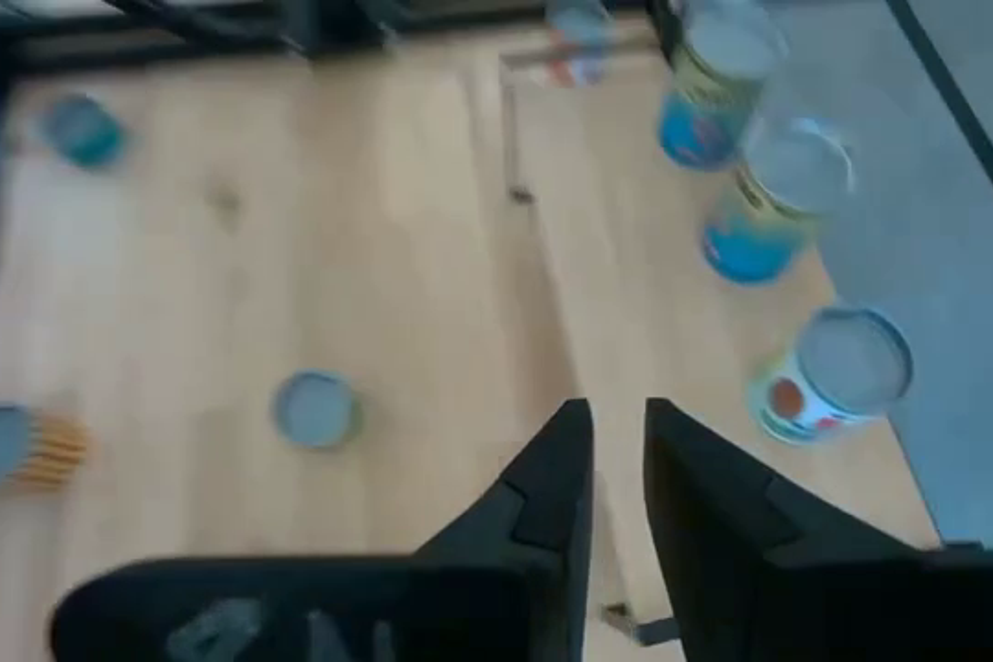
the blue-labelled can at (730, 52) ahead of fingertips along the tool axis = 0.321 metres
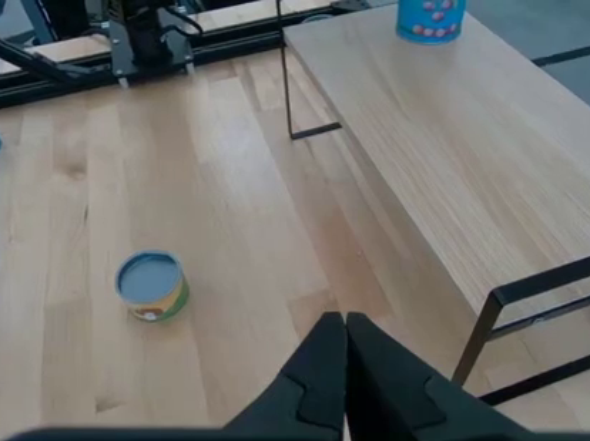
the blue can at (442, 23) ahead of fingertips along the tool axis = 0.408 metres
